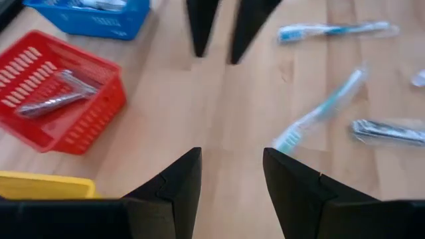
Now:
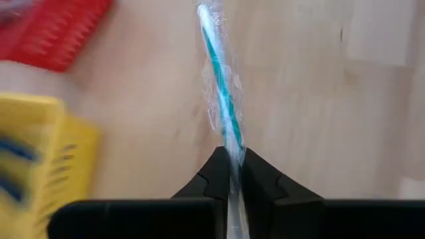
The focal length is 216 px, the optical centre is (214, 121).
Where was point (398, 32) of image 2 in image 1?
[319, 126]
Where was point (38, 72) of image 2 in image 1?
[59, 154]
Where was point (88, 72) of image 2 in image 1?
[102, 154]
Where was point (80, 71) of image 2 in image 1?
[95, 153]
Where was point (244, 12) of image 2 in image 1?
[220, 112]
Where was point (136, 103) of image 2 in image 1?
[140, 179]
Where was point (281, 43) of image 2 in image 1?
[246, 133]
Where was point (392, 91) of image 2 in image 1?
[321, 166]
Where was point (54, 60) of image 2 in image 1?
[78, 147]
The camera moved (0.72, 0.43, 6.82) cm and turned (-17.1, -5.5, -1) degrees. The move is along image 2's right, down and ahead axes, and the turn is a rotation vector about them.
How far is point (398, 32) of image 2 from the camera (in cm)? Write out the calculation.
Match in image 1: (319, 126)
Lens distortion: small
With the camera's turn undone = (319, 126) rotated by (17.1, 5.5, 1) degrees = (351, 61)
Parallax in x = 351 - 398 = -47 px
Pixels from centre = 351 - 214 = 137 px
Depth = (focal length * move right - pixels from centre * move ahead) / parallax = (216 * 0.72 - 137 * 6.82) / (-47) = (155.52 - 934.34) / (-47) = -778.82 / (-47) = 16.6 cm
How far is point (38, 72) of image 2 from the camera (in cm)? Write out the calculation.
Match in image 1: (59, 154)
Lens distortion: small
With the camera's turn undone = (59, 154) rotated by (17.1, 5.5, 1) degrees = (88, 87)
Parallax in x = 88 - 38 = 50 px
Pixels from centre = 88 - 214 = -126 px
Depth = (focal length * move right - pixels from centre * move ahead) / parallax = (216 * 0.72 - (-126) * 6.82) / 50 = (155.52 - (-859.32)) / 50 = 1014.84 / 50 = 20.3 cm
